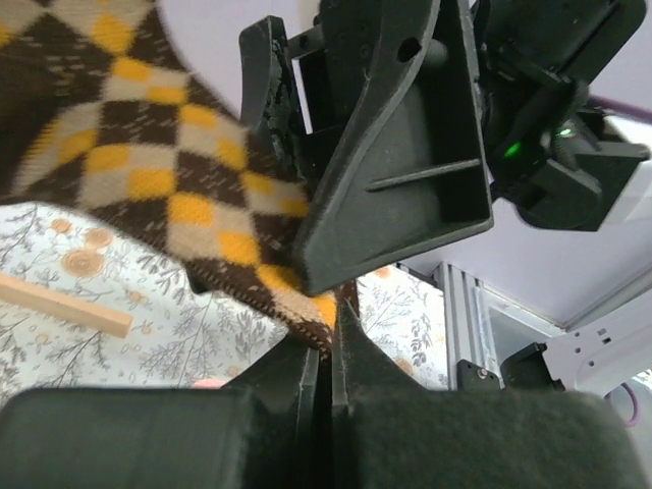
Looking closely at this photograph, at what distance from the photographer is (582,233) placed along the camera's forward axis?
0.725m

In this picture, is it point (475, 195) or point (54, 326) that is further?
point (54, 326)

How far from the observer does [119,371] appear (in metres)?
0.408

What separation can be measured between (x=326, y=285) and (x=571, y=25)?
7.03 inches

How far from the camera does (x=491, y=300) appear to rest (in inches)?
30.64

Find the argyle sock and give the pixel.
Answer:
(137,153)

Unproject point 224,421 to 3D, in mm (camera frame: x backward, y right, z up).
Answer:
(-32, -7, -13)

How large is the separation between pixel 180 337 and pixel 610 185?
1.321 ft

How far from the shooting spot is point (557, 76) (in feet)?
0.714

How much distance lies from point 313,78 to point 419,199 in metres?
0.096

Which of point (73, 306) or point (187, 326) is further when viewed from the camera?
point (187, 326)

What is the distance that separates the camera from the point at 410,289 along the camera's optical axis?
27.39 inches

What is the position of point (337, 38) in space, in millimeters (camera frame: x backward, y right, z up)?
(-180, 5, 85)

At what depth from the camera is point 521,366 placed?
0.476 m

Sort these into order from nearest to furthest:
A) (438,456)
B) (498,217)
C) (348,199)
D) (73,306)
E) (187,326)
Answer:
(438,456), (348,199), (73,306), (187,326), (498,217)

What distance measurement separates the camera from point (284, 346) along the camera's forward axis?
0.317ft

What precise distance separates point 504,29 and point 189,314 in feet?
1.328

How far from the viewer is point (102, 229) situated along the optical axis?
0.509 meters
